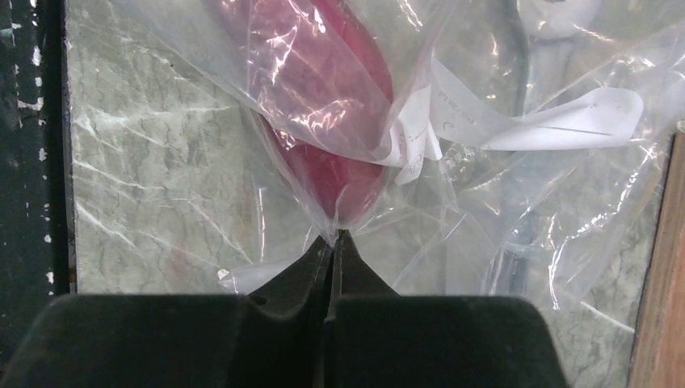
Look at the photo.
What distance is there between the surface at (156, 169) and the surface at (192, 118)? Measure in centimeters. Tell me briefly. The straight-line distance between the surface at (156, 169) and the surface at (192, 118) is 3.0 centimeters.
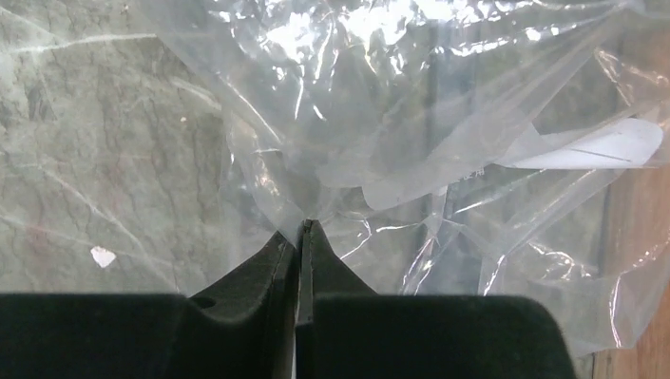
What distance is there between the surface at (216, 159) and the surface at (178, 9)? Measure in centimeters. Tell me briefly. The straight-line distance between the surface at (216, 159) and the surface at (178, 9) is 5.9 centimeters.
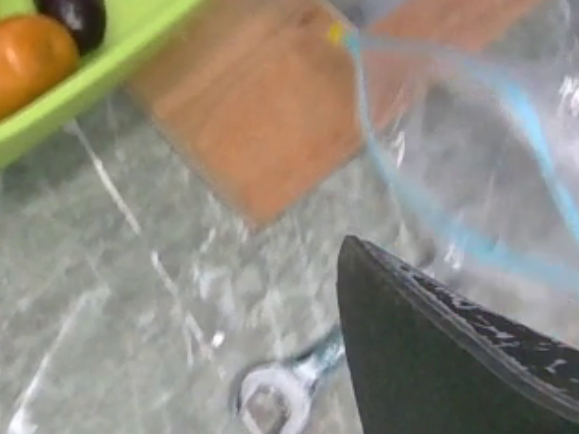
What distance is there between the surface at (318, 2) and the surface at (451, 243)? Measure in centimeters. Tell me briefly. The straight-line distance between the surface at (318, 2) and the surface at (451, 243) is 19.7 centimeters.
